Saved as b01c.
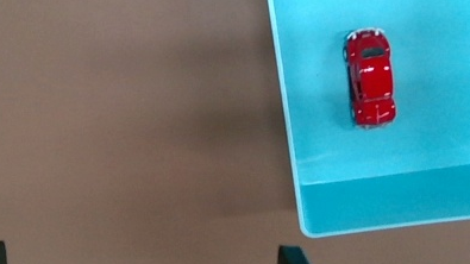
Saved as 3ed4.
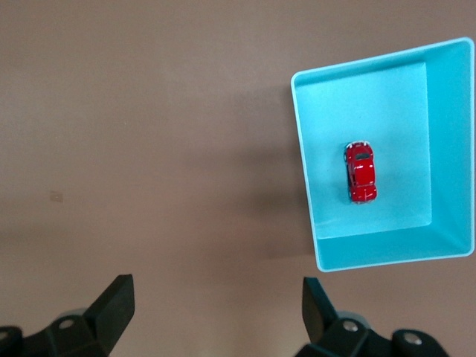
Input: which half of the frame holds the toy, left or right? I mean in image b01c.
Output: right
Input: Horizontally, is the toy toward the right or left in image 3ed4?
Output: right
